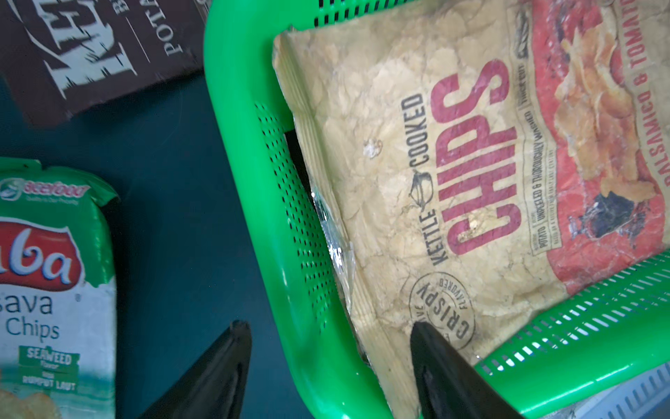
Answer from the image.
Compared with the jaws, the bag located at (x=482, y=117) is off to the right.
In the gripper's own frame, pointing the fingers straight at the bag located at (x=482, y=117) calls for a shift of 8.8 cm right and 6.8 cm up.
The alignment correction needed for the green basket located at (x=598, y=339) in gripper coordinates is 15.3 cm right and 3.7 cm down.
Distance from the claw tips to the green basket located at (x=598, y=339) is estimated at 15.9 cm.
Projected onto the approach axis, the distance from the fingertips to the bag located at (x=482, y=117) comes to 8.1 cm.
